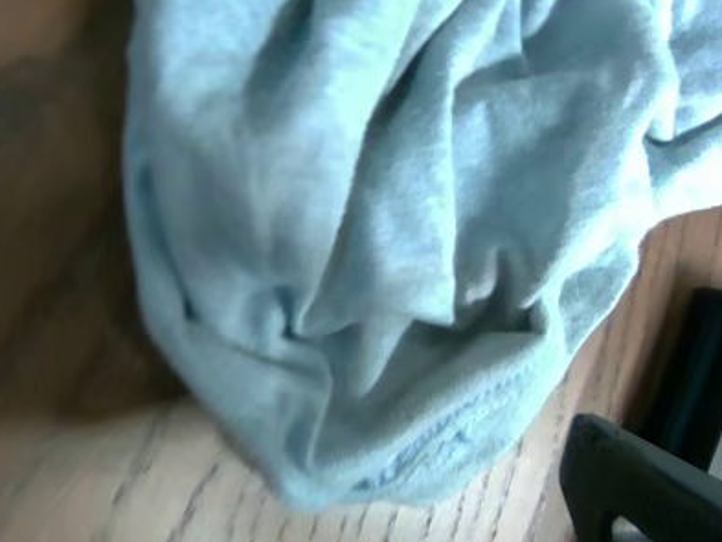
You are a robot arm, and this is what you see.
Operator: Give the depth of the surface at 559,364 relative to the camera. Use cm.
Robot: 14.4 centimeters
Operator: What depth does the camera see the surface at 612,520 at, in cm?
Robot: 9.2 centimeters
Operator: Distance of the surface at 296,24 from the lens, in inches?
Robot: 4.7 inches
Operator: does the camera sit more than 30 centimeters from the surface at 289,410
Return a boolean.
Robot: False
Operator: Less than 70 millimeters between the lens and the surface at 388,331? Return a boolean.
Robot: False
